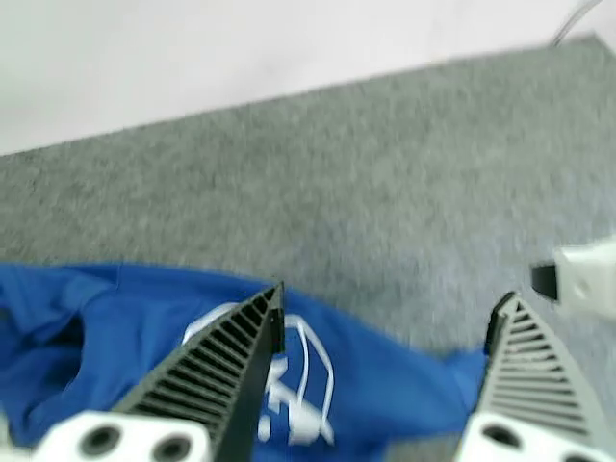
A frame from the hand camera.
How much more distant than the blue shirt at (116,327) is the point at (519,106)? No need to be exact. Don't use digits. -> Twenty-two centimetres
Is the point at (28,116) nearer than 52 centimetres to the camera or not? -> Yep
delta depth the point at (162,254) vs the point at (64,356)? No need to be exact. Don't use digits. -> Seven centimetres
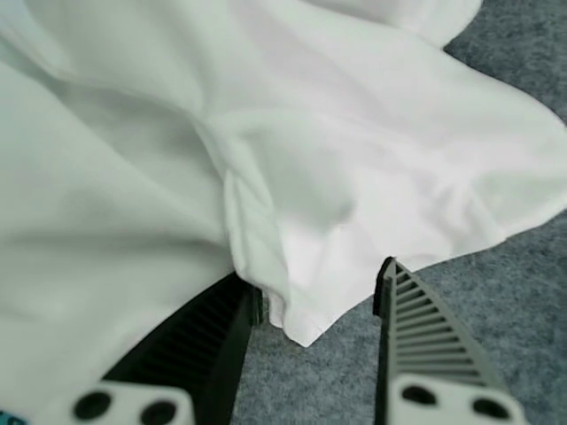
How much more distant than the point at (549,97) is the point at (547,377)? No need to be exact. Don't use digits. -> Three centimetres
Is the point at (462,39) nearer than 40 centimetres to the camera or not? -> Yep
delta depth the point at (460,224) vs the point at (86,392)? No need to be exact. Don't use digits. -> Nine centimetres
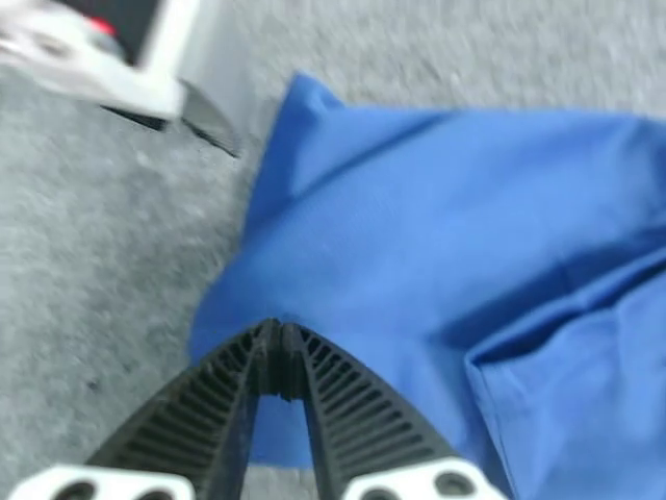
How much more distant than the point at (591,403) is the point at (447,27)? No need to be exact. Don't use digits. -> Six centimetres
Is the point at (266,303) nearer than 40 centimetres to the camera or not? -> Yep
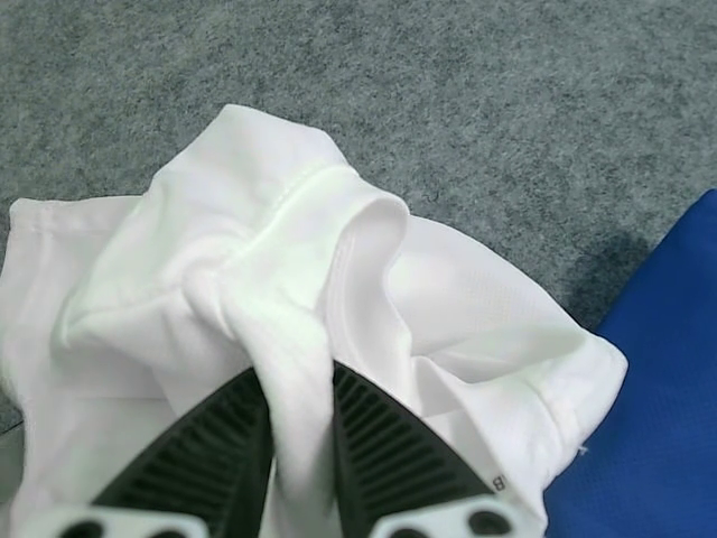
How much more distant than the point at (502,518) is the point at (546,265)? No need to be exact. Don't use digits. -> Thirteen centimetres
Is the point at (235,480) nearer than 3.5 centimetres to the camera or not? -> Nope
